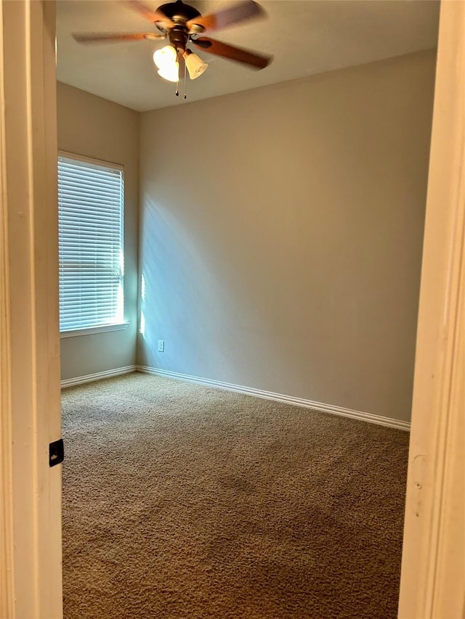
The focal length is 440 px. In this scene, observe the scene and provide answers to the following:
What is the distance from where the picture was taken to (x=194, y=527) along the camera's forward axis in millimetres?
2207

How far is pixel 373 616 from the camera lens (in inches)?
66.6

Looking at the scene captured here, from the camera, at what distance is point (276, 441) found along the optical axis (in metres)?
3.26

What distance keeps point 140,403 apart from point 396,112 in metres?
3.21

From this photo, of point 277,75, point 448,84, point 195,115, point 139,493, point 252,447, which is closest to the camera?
point 448,84

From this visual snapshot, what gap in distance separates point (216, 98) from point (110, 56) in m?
1.14

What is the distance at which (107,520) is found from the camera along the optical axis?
7.35 ft

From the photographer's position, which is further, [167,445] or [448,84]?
[167,445]

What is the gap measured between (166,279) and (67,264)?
1014mm

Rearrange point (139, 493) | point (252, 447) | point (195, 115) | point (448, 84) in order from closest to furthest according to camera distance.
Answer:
point (448, 84) < point (139, 493) < point (252, 447) < point (195, 115)

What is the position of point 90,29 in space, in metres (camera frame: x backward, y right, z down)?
(-3.05, -0.98, -1.94)

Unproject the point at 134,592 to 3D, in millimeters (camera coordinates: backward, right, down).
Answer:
(-1778, -396, 1141)

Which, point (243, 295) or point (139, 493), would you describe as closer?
point (139, 493)

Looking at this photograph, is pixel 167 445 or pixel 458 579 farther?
pixel 167 445

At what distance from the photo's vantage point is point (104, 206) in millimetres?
4637

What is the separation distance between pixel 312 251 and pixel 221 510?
2.31 meters

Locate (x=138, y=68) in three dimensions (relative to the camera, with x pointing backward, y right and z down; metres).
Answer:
(-3.65, -0.78, -1.99)

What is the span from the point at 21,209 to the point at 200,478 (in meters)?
2.22

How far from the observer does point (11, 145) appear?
822mm

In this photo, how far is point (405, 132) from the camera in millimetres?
3342

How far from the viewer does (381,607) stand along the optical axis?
1734 millimetres

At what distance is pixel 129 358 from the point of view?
5070 millimetres

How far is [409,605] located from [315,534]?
168cm
